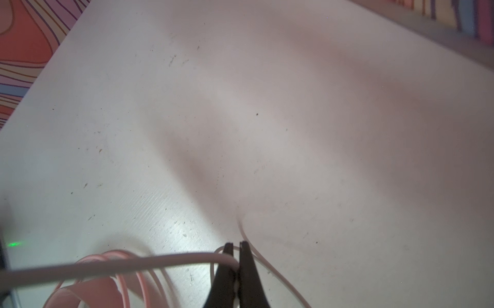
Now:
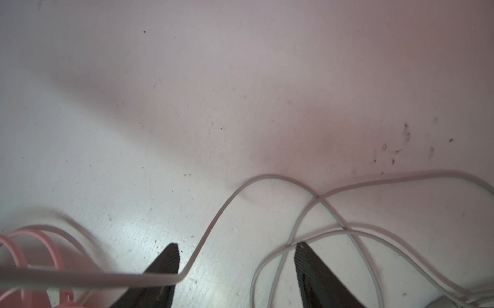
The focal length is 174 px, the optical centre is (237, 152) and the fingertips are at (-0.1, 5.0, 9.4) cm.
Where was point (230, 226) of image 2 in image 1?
out of view
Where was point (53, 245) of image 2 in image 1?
[143, 279]
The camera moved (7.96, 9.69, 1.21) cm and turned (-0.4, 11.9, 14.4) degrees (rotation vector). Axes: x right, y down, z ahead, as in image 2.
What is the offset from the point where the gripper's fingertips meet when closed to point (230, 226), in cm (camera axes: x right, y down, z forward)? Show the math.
Same point in image 1: out of view, so can't triangulate
Depth: about 18.5 cm
Right of the camera: about -0.7 cm
Down from the camera: about 7.4 cm
From the fingertips = (right, down, depth) - fingertips = (-0.7, 7.4, 18.5) - (-0.1, 5.0, 9.4) = (-0.6, 2.4, 9.1) cm
Between the fingers? no
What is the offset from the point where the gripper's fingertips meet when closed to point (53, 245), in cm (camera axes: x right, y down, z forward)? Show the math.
Same point in image 1: (143, 279)
Lens distortion: small
Corrected for the turn = (143, 279) rotated by (0.4, -11.9, -14.4) degrees = (132, 320)
Parallax in x = 132 - 53 = 79 px
Pixels from centre = 132 - 237 = -105 px
Depth = (focal length * move right - pixels from centre * move ahead) / parallax = (174 * 7.96 - (-105) * 1.21) / 79 = (1385.04 - (-127.05)) / 79 = 1512.09 / 79 = 19.1 cm
Right of the camera: about -20.2 cm
Down from the camera: about 9.6 cm
From the fingertips = (right, down, depth) - fingertips = (-20.2, 9.6, 19.1) - (-0.1, 5.0, 9.4) = (-20.1, 4.6, 9.7) cm
Between the fingers? no
